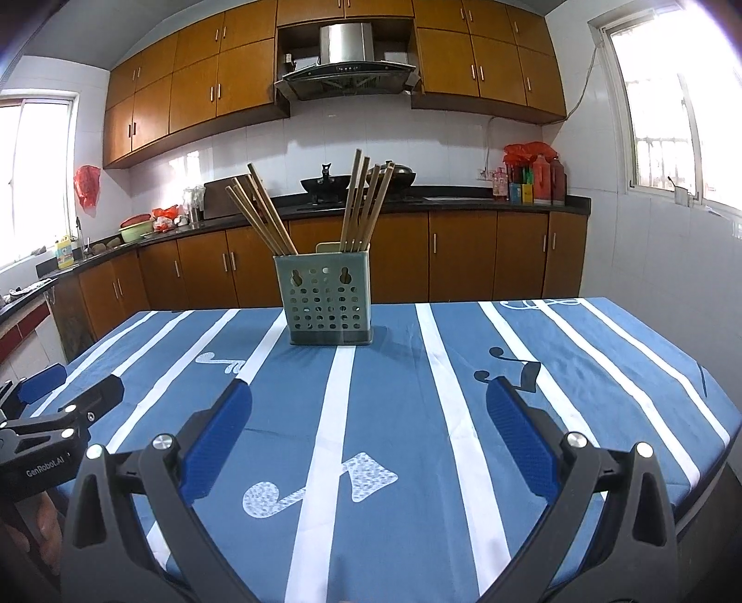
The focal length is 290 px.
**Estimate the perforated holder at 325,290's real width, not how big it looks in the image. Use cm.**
about 12.9 centimeters

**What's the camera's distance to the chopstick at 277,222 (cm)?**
about 34.4 centimeters

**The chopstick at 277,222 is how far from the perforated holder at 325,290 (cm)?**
about 11.6 centimeters

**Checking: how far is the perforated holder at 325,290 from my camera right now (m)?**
about 0.397 meters

